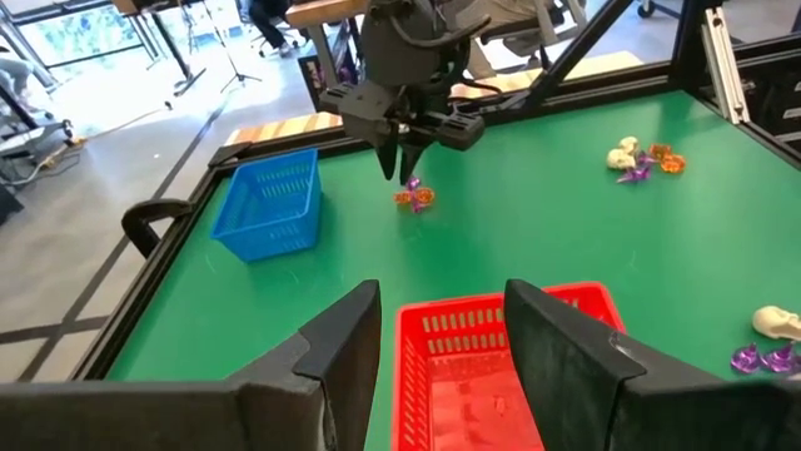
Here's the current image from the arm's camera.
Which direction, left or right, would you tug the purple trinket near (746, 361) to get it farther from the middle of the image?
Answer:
Right
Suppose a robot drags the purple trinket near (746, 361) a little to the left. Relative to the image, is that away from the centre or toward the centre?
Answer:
Toward the centre
